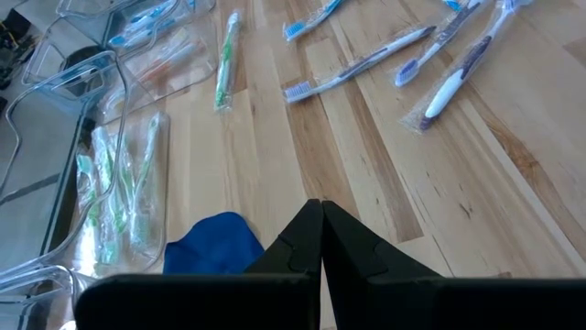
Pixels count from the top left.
Let me know the depth of the point at (102, 182). (in mm) A rough figure will do.
381 mm.
What is the distance between the camera and the point at (431, 25) (mm)? A rough figure will do.
Depth: 337 mm.
Distance of the point at (518, 38) from the lens (mm)? A rough figure will do.
Approximately 290 mm.
